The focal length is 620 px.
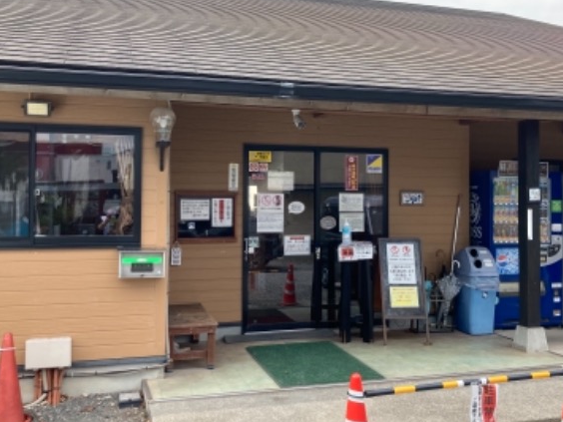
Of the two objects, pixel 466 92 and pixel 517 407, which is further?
pixel 466 92

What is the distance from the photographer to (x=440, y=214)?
8229 millimetres

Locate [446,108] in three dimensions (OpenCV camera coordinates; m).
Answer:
(1.65, -1.03, 6.11)

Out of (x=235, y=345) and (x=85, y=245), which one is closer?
(x=85, y=245)

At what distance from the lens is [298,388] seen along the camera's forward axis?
5480mm

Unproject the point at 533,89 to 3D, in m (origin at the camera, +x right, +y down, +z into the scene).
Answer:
(2.62, -1.27, 6.29)

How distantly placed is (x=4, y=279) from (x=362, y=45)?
4.56 metres

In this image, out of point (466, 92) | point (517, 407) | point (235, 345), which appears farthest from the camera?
point (235, 345)

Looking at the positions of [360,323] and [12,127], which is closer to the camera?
[12,127]

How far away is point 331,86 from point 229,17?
2956 millimetres

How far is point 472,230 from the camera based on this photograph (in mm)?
8290

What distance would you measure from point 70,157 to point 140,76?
1.09 metres

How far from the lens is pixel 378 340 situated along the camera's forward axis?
732 cm

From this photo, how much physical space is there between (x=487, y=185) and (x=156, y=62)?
465 centimetres

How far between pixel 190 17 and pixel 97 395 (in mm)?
4446

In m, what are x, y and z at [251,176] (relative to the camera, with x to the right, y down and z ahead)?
(-0.37, -0.43, 7.58)

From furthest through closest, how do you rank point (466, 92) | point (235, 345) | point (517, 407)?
point (235, 345) → point (466, 92) → point (517, 407)

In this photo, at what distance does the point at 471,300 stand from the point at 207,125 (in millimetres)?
3866

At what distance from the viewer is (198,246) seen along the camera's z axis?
291 inches

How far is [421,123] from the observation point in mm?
8095

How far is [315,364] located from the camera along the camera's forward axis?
6291mm

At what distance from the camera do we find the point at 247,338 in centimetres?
741

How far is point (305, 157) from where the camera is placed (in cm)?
775
